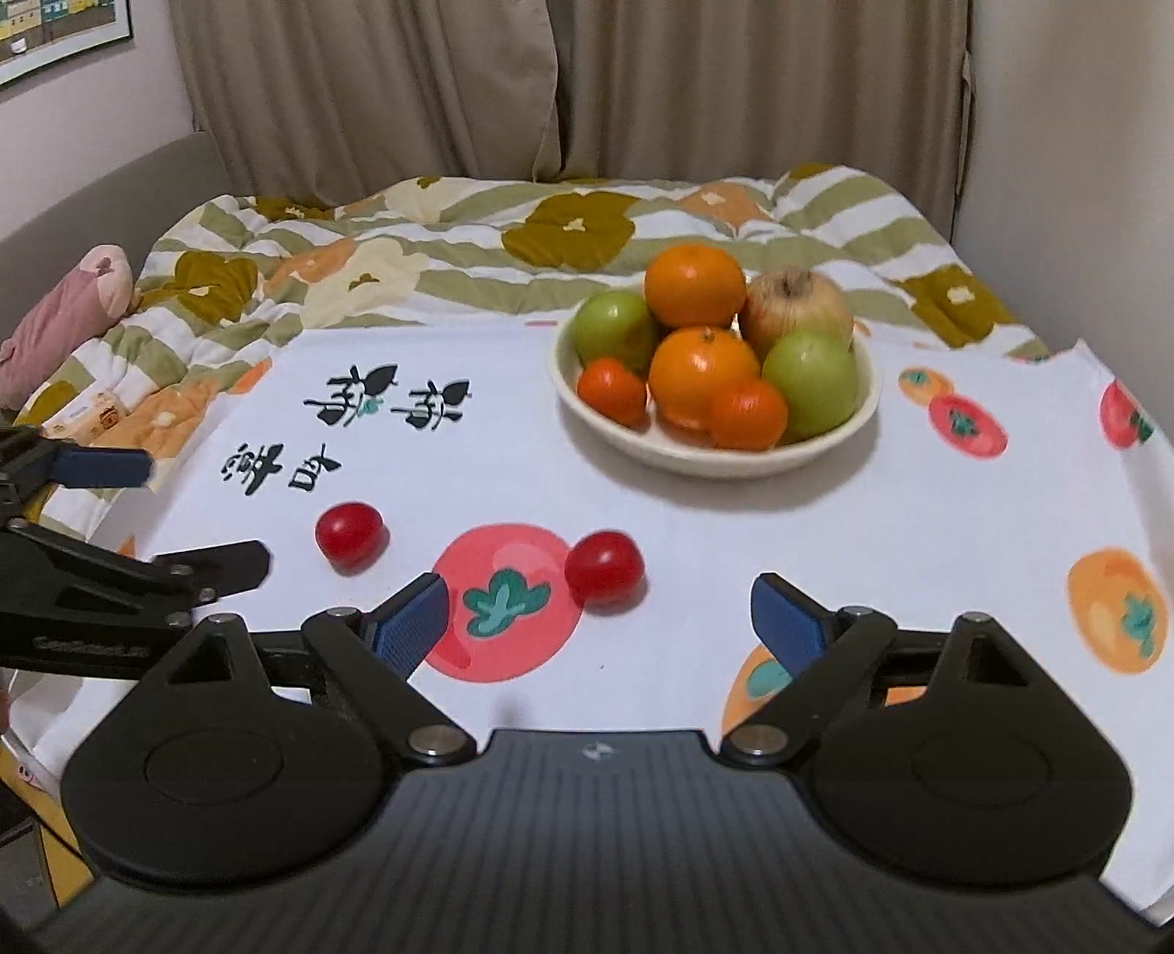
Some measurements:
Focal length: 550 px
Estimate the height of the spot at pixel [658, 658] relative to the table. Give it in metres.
Its height is 0.000 m.
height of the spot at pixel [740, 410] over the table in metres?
Its height is 0.051 m.
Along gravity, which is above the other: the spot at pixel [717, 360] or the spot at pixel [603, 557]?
The spot at pixel [717, 360] is higher.
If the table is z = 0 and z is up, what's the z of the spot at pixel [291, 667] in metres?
It's 0.130 m up.
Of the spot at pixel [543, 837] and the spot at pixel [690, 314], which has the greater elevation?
The spot at pixel [543, 837] is higher.
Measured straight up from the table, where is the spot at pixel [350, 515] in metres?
Its height is 0.022 m.
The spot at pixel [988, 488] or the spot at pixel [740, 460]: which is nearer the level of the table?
The spot at pixel [988, 488] is lower.
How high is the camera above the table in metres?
The camera is at 0.206 m.
